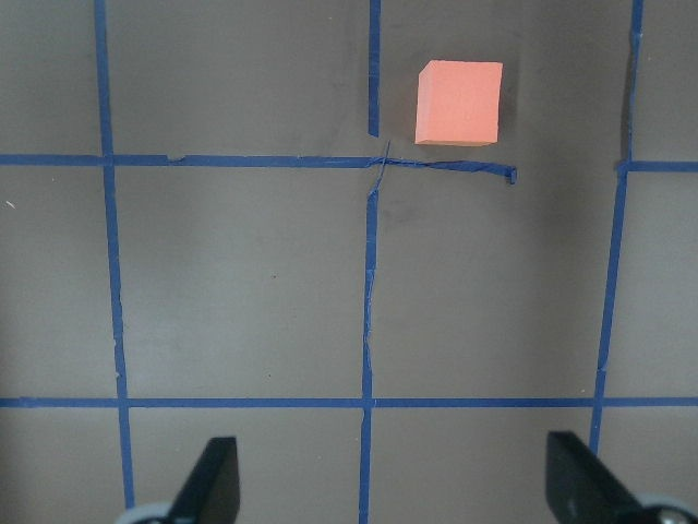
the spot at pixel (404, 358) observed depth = 19.7 inches.
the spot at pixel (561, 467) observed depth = 5.3 inches.
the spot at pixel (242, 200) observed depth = 18.5 inches.
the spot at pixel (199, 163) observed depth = 18.2 inches.
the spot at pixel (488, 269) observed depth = 19.2 inches.
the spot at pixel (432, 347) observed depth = 19.7 inches.
